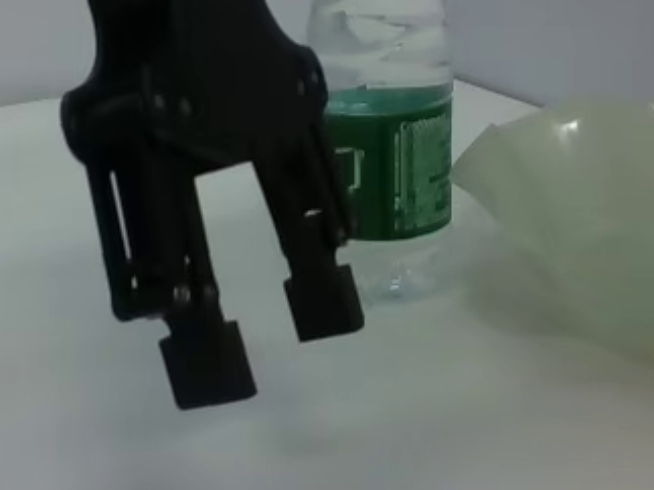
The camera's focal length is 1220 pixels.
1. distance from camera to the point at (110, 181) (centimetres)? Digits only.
32.5
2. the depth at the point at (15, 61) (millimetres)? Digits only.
856
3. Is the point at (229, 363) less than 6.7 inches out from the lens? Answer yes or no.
no
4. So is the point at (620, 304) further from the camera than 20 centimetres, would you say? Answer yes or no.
yes
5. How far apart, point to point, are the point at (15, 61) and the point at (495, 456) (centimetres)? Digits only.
56.3
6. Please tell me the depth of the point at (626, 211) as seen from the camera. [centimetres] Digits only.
56.7
